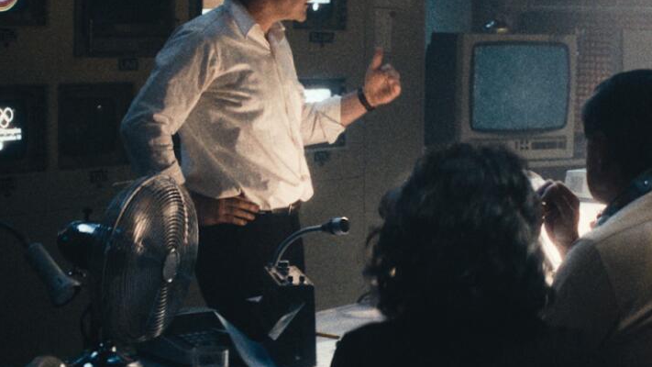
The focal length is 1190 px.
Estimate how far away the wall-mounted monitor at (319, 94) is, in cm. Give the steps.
Edge pixels: (323, 79), (329, 150)
Physical size: about 25.3 cm
Size in pixels = sqrt((329 - 323)^2 + (150 - 79)^2) = 71 px
Distance = focal length * physical size / size in pixels = 1190 * 25.3 / 71 = 424.0 cm
